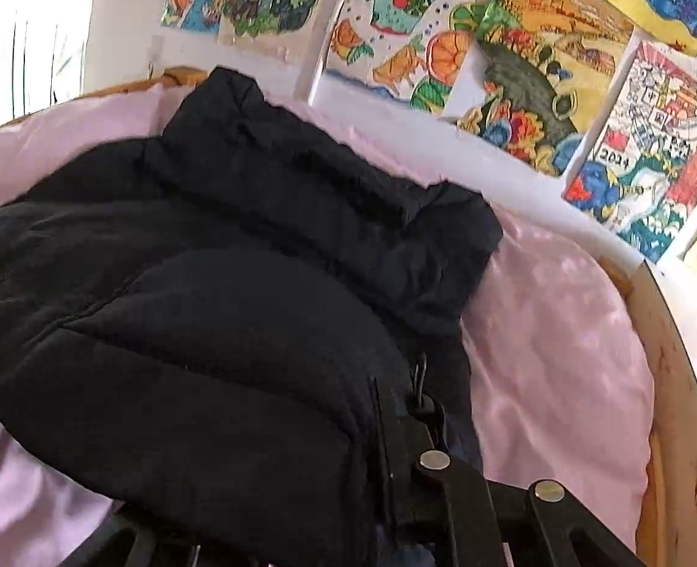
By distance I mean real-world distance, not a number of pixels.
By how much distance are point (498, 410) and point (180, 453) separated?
31.0 cm

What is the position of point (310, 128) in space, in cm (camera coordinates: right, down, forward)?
(-5.4, -21.8, 50.0)

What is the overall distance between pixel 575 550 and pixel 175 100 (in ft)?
2.29

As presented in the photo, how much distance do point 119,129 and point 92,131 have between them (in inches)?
1.58

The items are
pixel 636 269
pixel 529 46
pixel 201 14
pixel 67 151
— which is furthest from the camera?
pixel 201 14

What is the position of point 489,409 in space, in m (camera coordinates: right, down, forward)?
(0.131, 0.116, 0.318)

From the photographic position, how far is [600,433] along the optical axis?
289 mm

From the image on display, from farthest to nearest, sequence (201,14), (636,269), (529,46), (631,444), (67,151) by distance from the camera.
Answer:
(201,14) > (636,269) > (529,46) > (67,151) > (631,444)

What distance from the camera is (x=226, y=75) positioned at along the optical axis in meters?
0.51

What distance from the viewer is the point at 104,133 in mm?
391

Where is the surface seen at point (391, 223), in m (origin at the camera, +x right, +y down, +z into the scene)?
(0.050, -0.071, 0.438)

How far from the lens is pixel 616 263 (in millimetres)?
625

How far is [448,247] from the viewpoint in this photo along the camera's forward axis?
424mm

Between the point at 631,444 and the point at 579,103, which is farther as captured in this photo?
the point at 579,103

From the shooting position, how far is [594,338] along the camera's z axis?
36.4 centimetres

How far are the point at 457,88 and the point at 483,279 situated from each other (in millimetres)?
377

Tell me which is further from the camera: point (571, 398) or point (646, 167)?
point (646, 167)

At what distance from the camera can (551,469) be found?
262 millimetres

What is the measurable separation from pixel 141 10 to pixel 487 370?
1.16 meters

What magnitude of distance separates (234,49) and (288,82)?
0.17 meters

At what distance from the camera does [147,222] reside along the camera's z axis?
308 millimetres

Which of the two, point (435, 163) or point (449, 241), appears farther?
point (435, 163)

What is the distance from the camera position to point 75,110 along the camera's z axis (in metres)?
0.41
